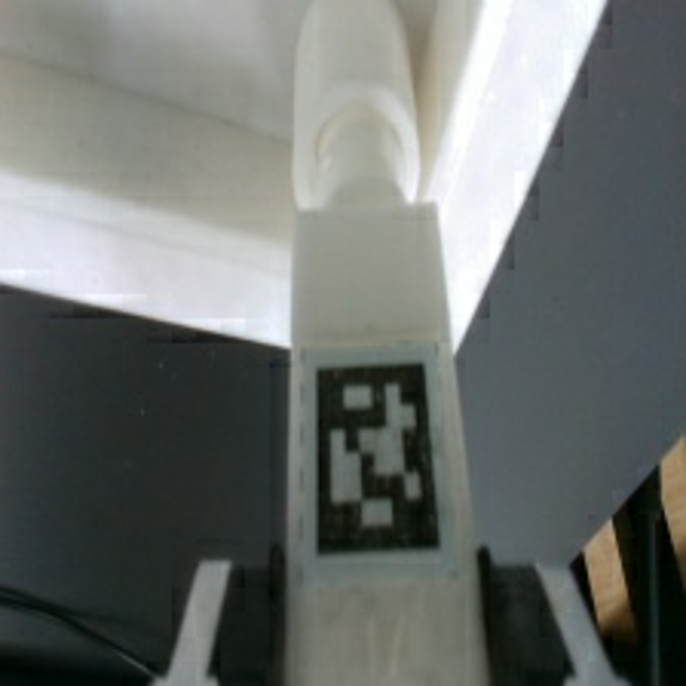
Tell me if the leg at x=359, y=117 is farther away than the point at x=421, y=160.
no
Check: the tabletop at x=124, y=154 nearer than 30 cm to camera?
yes
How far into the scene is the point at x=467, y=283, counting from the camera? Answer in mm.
148 mm from the camera.
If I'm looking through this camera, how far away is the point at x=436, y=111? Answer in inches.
Approximately 4.9 in.
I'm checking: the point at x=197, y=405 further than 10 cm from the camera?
yes
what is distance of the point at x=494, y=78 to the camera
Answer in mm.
114 mm, roughly.
